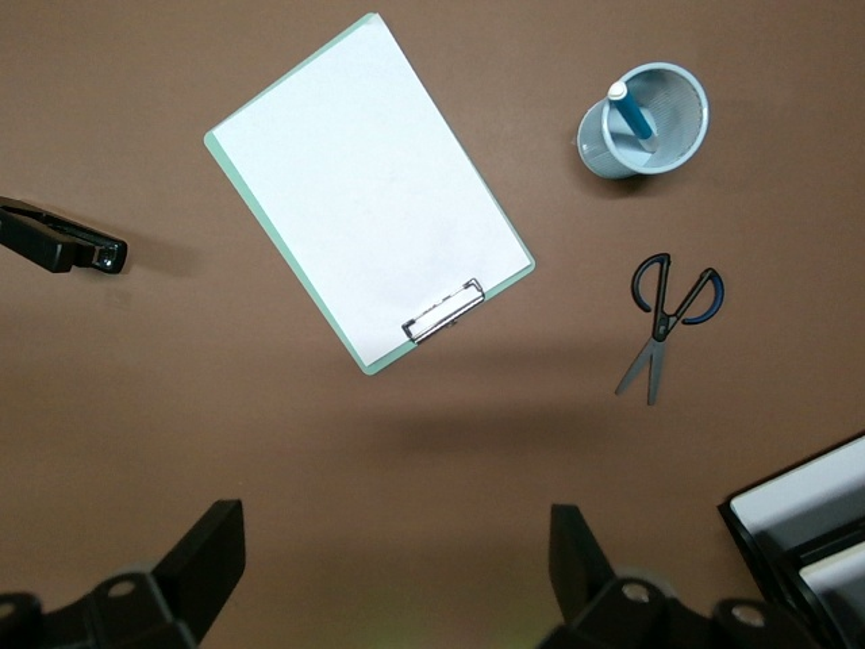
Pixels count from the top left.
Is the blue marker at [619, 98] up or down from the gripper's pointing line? up
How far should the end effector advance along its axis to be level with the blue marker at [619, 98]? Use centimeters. 28.0 centimeters
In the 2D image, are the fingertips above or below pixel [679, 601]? above
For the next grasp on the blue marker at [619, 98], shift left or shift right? right
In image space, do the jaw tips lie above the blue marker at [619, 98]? no
